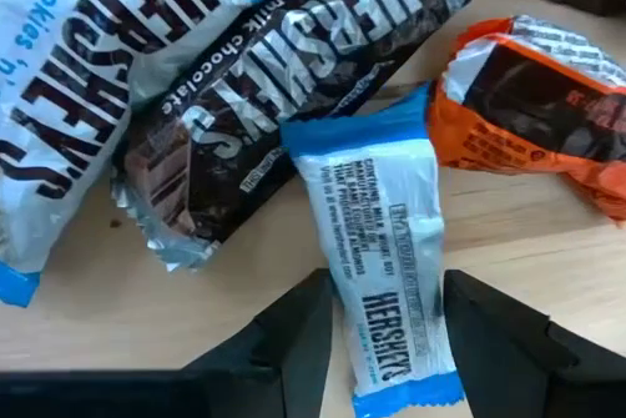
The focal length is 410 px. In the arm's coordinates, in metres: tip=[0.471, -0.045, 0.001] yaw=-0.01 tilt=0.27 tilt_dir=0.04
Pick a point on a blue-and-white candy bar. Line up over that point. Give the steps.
Blue-and-white candy bar: at (380, 255)
Spot straight below the gripper: (390, 286)
Gap right in the picture ≈ -0.007 m
Gap up in the picture ≈ 0.014 m
Picture right, in the arm's axes = (cos(yaw), sin(yaw)) = (cos(-0.01), sin(-0.01)) = (1.000, -0.010)
Picture up, in the arm's axes = (-sin(yaw), cos(yaw)) = (0.010, 1.000)
Move = gap right × picture right + gap up × picture up = -0.007 × (1.000, -0.010) + 0.014 × (0.010, 1.000) = (-0.007, 0.014) m
Target = tip + move = (0.471, -0.045) + (-0.007, 0.014) = (0.464, -0.031) m
Distance to move = √((-0.007)² + 0.014²) = 0.016 m
Lined up already (within 0.02 m)? 0.016 < 0.02, so yes
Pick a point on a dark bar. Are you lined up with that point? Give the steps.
Dark bar: at (231, 106)
Spot straight below the gripper: (390, 286)
Gap right in the picture ≈ -0.036 m
Gap up in the picture ≈ 0.048 m
Picture right, in the arm's axes = (cos(yaw), sin(yaw)) = (cos(-0.01), sin(-0.01)) = (1.000, -0.010)
Picture up, in the arm's axes = (-sin(yaw), cos(yaw)) = (0.010, 1.000)
Move = gap right × picture right + gap up × picture up = -0.036 × (1.000, -0.010) + 0.048 × (0.010, 1.000) = (-0.036, 0.048) m
Target = tip + move = (0.471, -0.045) + (-0.036, 0.048) = (0.435, 0.003) m
Distance to move = √((-0.036)² + 0.048²) = 0.060 m
Lined up (within 0.02 m)? 0.060 ≥ 0.02, so no
